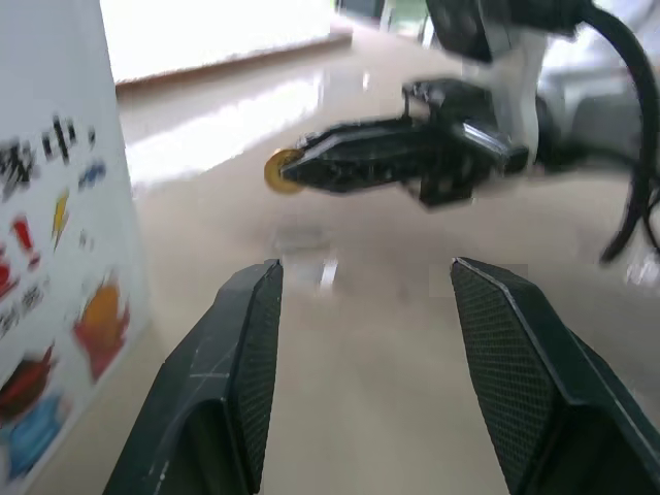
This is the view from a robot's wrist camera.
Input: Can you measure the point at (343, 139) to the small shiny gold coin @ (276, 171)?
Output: 3.6 cm
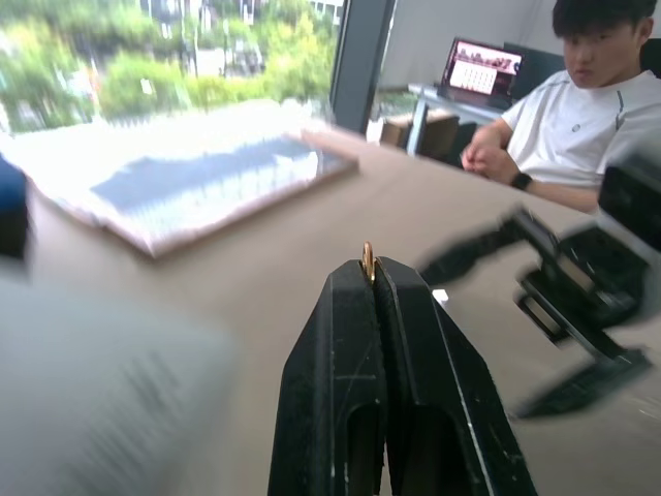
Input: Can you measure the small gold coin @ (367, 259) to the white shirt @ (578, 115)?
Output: 114.3 cm
